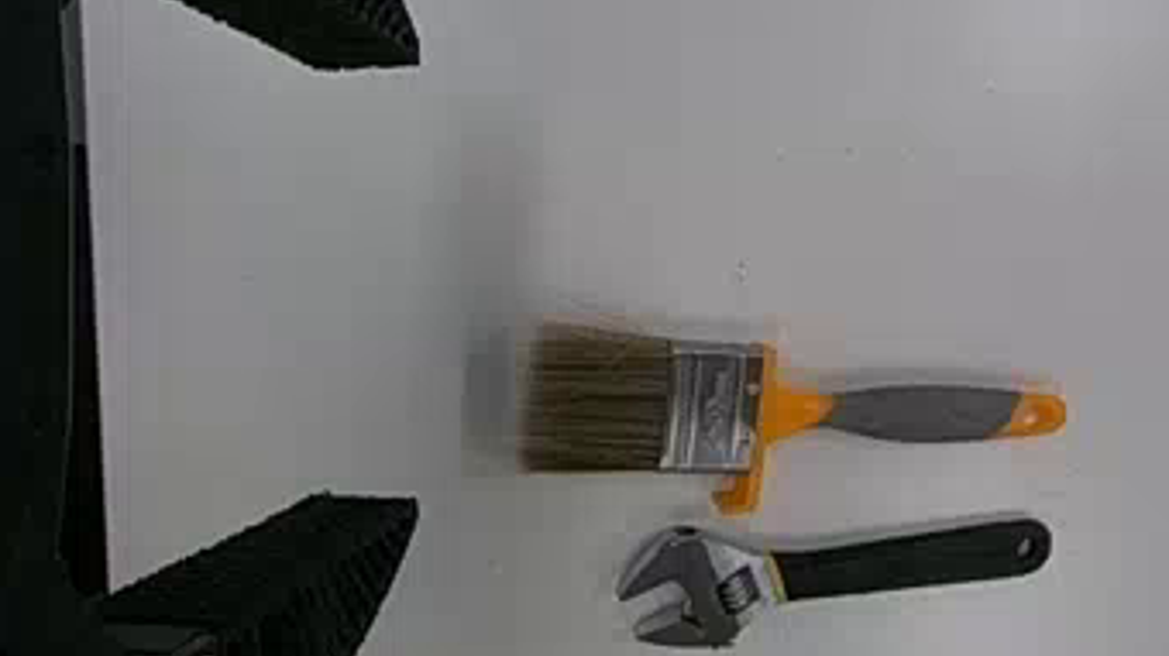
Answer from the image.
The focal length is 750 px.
In image terms, which way, left or right, should the gripper shift to go from the slim black tool handle located at <981, 551> over to the paintbrush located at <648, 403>? Answer: Left.
Once the photo is flipped top to bottom, which side of the frame holds the brush handle located at <905, 413>, right or left? Answer: Right.
Suppose a haze effect is added that grows stronger toward the top of the picture; which of the slim black tool handle located at <981, 551> or the paintbrush looks hazier? Answer: The paintbrush.
After mirroring the image left-to-right, would the paintbrush sit to the right or left of the brush handle located at <905, 413>? Answer: Right.
